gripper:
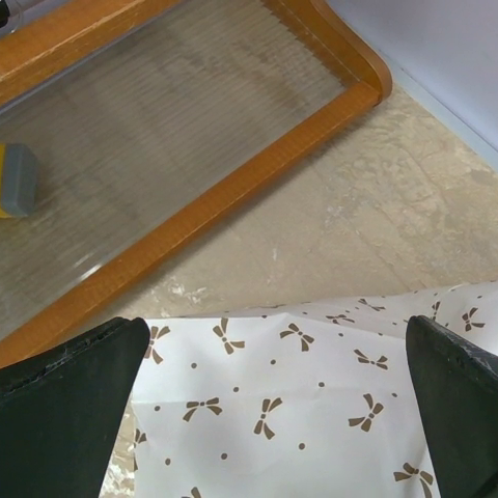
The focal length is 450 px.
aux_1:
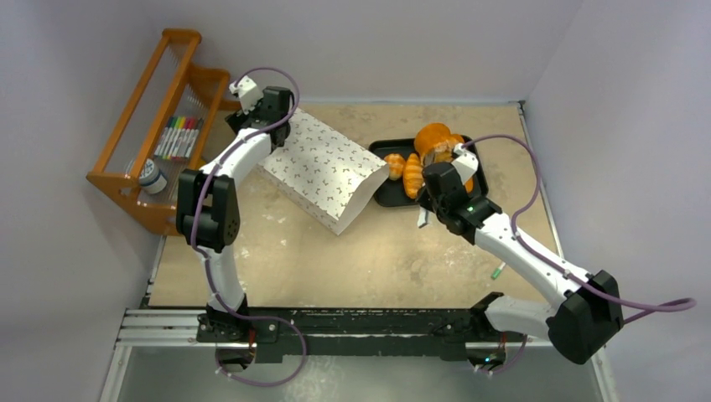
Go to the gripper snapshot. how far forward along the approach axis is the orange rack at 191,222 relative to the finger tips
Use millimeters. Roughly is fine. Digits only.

126

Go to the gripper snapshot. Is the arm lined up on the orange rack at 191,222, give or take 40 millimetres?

No

